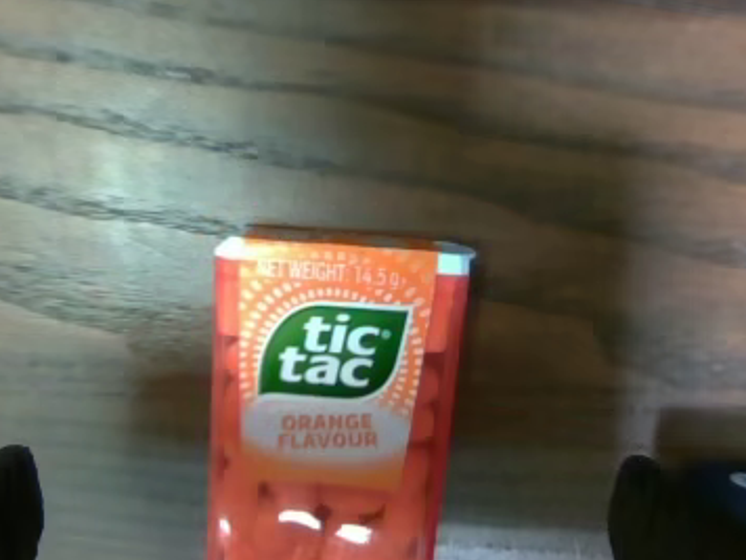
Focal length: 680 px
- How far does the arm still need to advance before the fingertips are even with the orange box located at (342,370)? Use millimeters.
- 10 mm forward.
